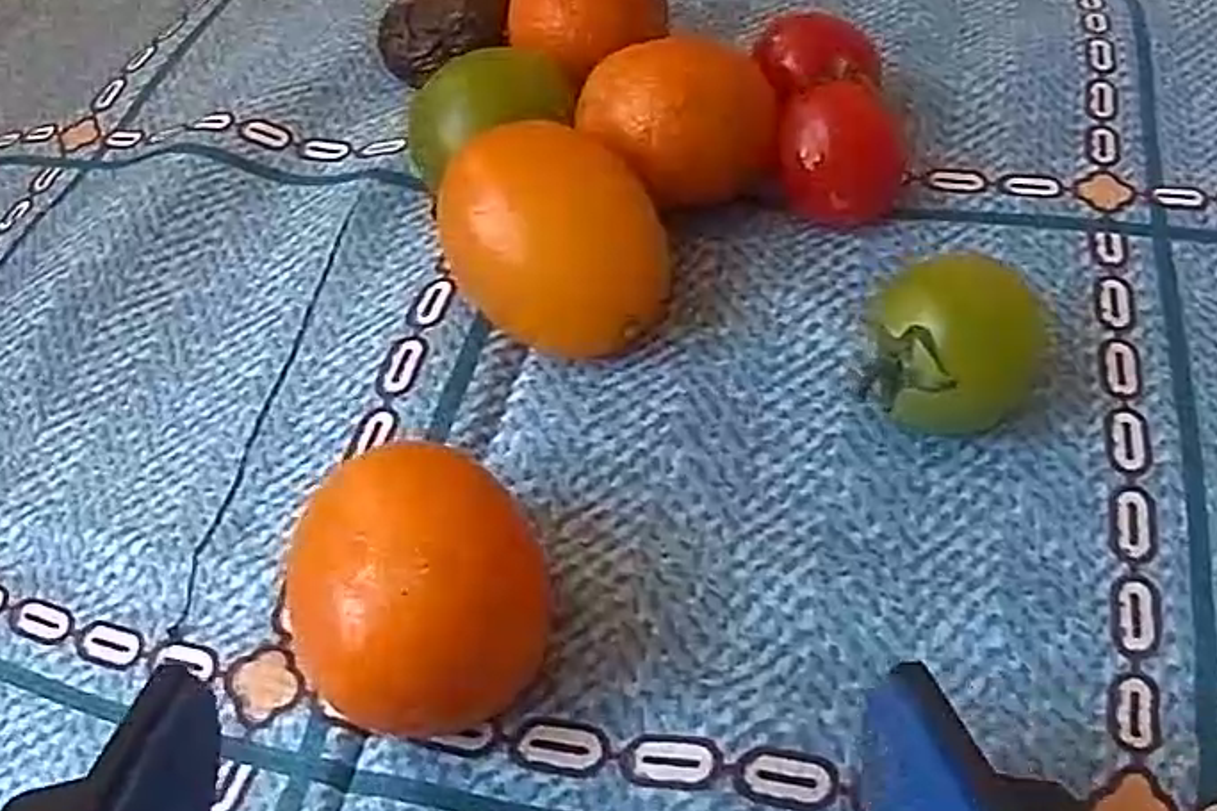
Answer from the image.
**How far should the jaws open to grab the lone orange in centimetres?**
~4 centimetres

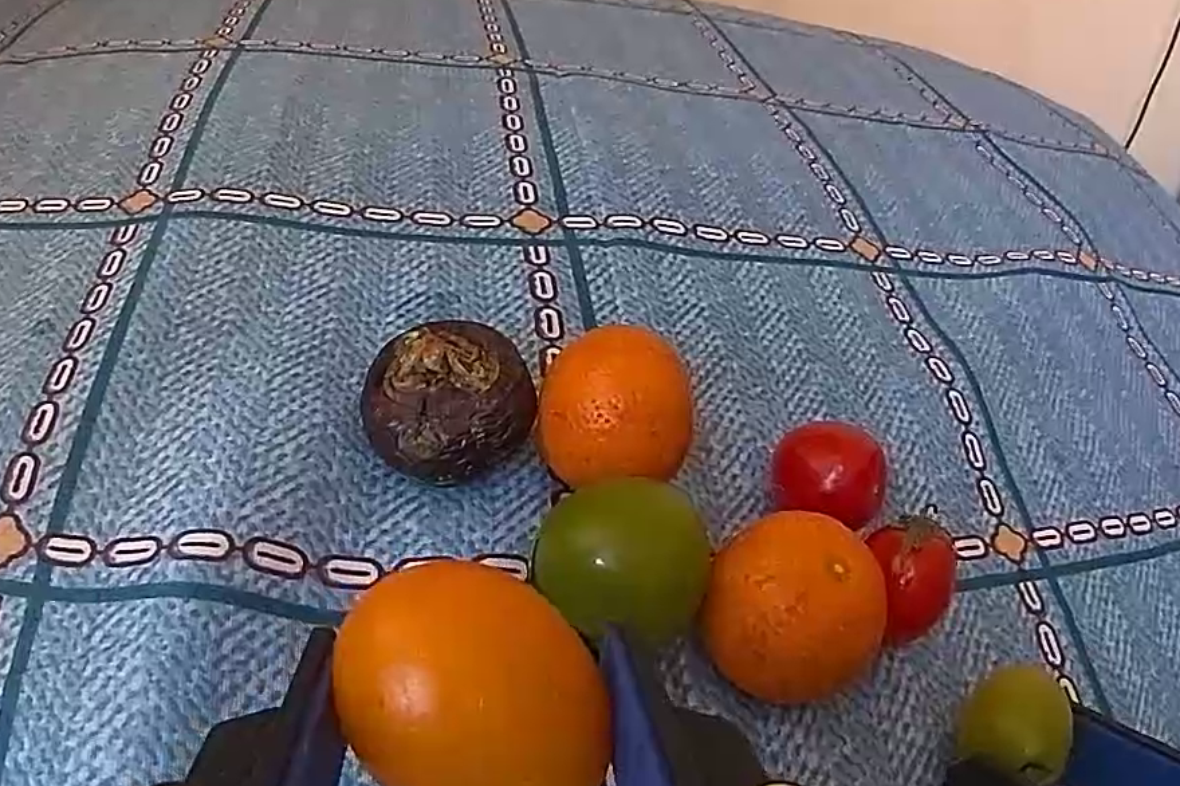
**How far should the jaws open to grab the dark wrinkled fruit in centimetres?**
~4 centimetres

